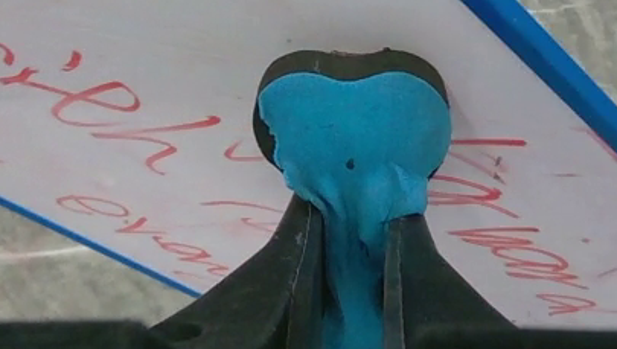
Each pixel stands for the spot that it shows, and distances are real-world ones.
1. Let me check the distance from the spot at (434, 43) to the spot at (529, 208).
Approx. 6.2 cm.
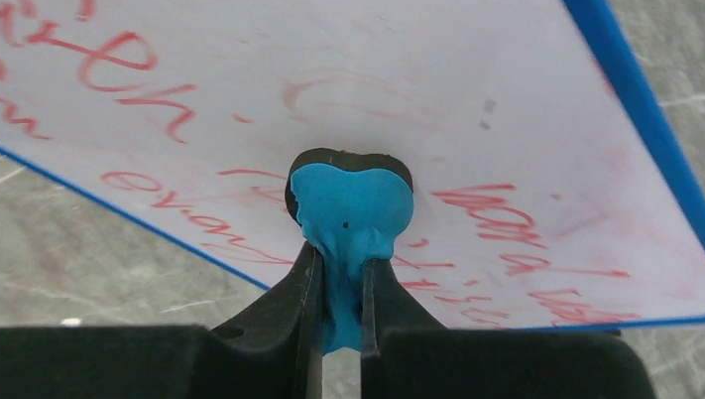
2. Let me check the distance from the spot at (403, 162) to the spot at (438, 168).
Approx. 1.2 cm.
